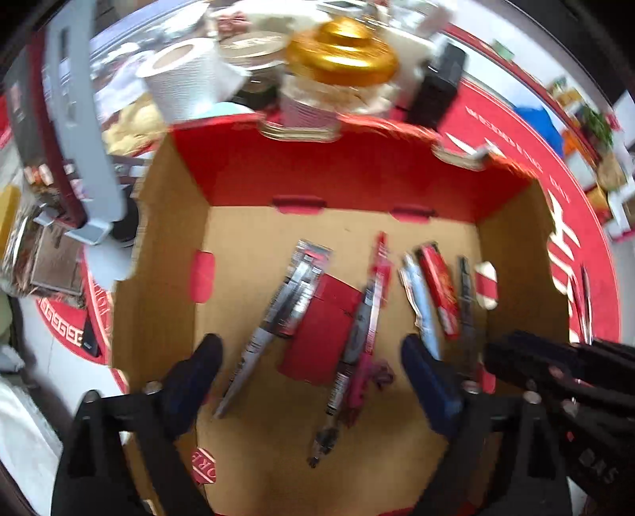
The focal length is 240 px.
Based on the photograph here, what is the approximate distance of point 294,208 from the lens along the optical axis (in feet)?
0.594

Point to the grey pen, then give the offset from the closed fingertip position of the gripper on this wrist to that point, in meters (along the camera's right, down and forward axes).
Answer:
(349,358), offset (0.024, 0.021, 0.018)

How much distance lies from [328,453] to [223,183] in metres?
0.202

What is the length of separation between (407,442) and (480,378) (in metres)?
0.081

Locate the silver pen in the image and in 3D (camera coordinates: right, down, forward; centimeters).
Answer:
(274, 318), at (-2.2, 2.8, 14.3)

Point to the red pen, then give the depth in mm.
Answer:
(376,293), 163 mm

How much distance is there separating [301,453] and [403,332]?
0.380ft

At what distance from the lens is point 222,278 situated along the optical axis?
0.167 metres

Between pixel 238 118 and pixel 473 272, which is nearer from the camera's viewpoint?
pixel 238 118

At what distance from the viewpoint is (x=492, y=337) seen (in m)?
0.160

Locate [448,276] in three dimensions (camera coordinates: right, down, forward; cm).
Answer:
(10.4, 0.5, 16.5)

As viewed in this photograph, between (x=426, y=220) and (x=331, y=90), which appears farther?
(x=426, y=220)

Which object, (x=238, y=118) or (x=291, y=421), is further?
(x=291, y=421)

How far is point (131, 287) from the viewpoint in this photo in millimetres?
87

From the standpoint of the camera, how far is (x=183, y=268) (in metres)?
0.138

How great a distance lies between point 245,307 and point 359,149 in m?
0.124

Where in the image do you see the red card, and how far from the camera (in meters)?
(322,329), 0.145 meters

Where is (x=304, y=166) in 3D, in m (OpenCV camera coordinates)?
(-0.005, -0.061, 0.135)

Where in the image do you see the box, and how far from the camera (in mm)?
[159, 247], 109 mm

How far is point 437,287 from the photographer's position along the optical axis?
0.163 meters

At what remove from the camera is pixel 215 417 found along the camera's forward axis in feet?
0.466

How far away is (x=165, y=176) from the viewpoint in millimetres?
105
